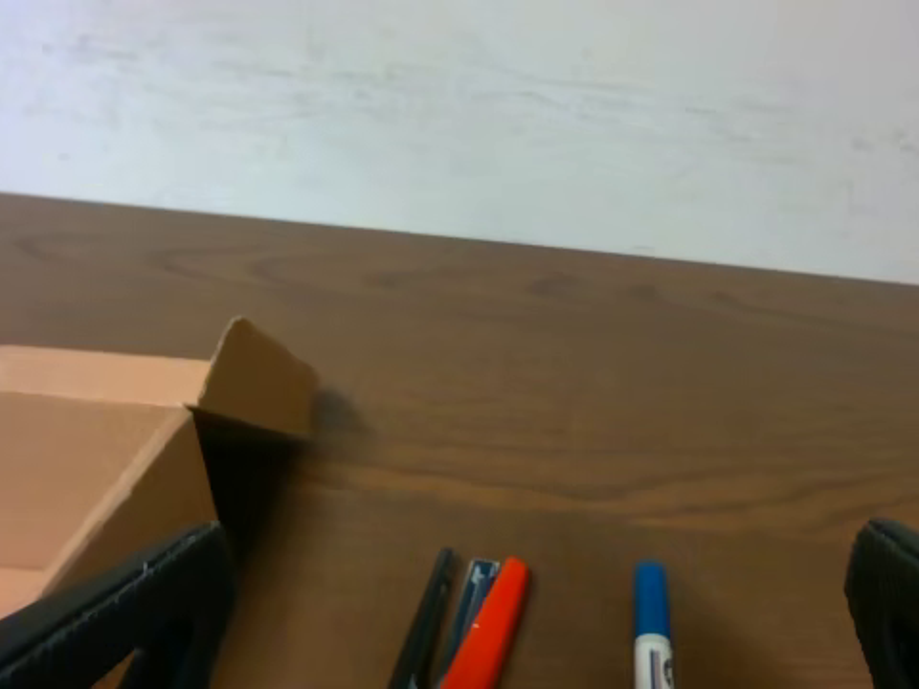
Range to the box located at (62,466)? (in centimeters) Return JSON.

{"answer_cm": 23.6}

side-to-side offset of the box from fingertips
(in centimeters) Return JSON. Use signs: + is right.

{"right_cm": -17.9}

